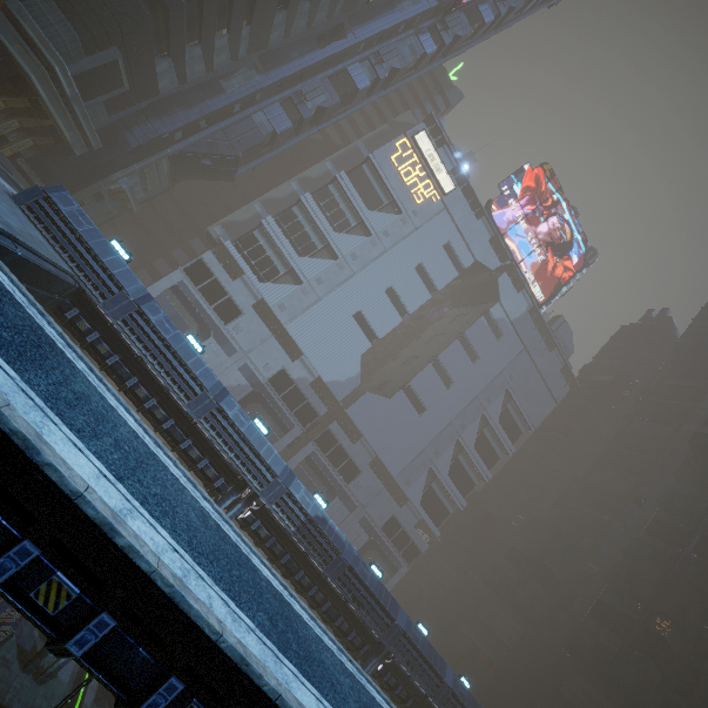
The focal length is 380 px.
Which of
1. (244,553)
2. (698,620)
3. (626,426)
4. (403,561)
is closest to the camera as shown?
(244,553)

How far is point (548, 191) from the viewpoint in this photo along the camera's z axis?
209ft

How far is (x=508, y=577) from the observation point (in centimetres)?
4894

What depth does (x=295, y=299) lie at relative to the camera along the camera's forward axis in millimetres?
46751

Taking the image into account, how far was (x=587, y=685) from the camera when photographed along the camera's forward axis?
1516 inches

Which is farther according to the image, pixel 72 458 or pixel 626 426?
pixel 626 426

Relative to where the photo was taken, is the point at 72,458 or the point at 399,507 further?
the point at 399,507

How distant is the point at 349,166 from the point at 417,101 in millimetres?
31397

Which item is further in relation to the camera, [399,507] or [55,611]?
[399,507]

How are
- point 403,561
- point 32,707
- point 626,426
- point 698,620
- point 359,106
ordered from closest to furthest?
point 32,707, point 698,620, point 359,106, point 403,561, point 626,426

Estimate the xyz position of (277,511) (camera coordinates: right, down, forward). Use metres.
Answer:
(-4.12, 8.45, 20.18)

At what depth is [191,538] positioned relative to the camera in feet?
20.6

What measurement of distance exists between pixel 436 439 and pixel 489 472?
37.5 feet

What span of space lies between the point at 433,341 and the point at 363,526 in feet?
99.3

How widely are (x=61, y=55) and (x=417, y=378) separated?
46.9 m

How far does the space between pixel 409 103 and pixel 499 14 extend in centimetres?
1950

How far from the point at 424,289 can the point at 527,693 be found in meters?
48.2

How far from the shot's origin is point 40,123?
26.7m

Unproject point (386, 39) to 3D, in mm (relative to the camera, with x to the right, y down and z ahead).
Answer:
(3969, -38370, 45487)

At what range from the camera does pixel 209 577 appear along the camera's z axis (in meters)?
5.78

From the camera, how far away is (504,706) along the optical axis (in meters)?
41.2

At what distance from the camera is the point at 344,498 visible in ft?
163

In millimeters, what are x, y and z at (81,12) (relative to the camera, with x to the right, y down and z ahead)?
(-17779, -22278, 23884)
